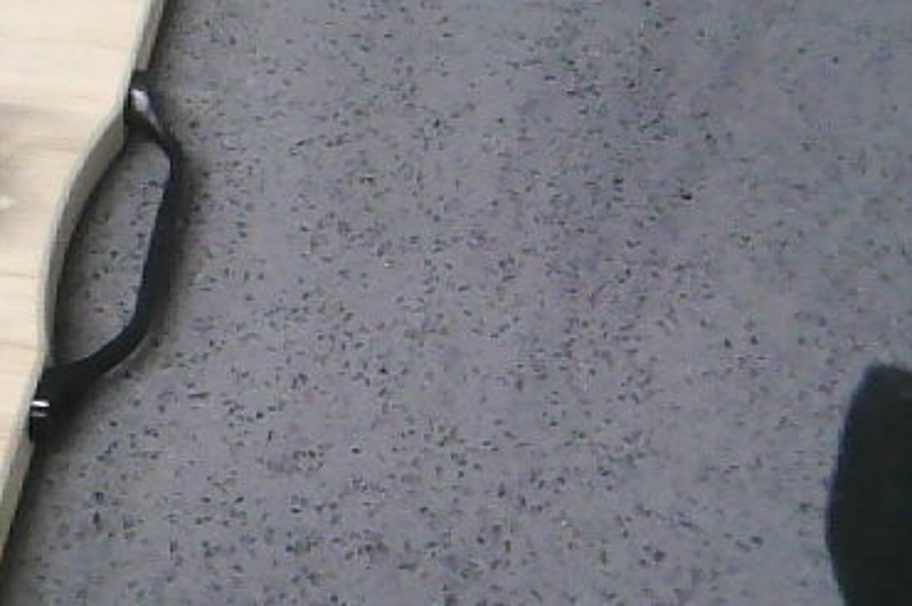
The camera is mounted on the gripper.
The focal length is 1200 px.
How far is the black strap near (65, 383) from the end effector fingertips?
The distance separating the black strap near (65, 383) from the fingertips is 0.187 metres.
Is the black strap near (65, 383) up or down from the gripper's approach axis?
In the gripper frame, pointing straight at the black strap near (65, 383) requires the gripper to move down.
